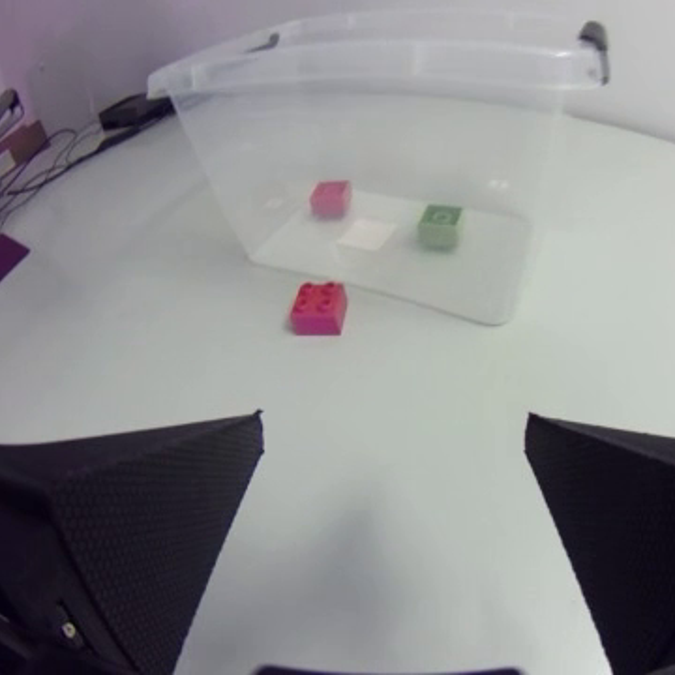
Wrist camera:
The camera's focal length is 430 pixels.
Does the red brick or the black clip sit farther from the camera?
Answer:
the red brick
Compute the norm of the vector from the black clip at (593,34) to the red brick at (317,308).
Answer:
about 0.235 m
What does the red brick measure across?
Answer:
about 0.037 m
